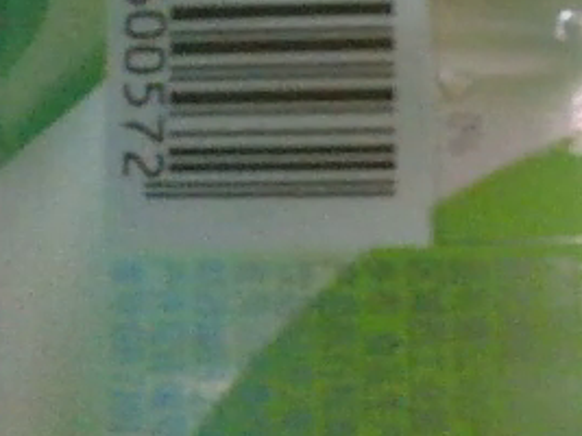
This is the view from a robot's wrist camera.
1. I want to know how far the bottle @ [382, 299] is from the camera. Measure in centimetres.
around 4.5 cm
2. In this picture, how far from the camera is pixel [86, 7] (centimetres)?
around 4.6 cm
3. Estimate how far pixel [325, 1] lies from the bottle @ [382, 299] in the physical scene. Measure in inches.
around 0.6 in
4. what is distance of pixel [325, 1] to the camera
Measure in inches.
around 1.8 in
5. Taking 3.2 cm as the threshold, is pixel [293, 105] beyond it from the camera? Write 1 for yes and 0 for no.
1
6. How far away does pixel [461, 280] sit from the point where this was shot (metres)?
around 0.045 m
